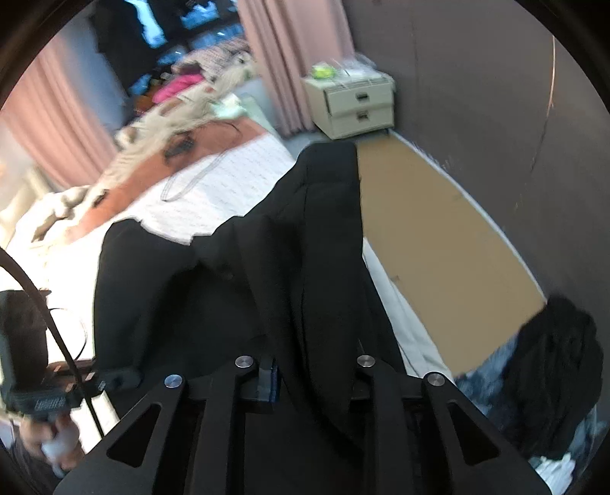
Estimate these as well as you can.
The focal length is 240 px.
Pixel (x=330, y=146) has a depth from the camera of fourteen centimetres.
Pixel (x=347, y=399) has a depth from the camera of seven centimetres.
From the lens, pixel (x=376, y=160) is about one hundred thirty centimetres away.
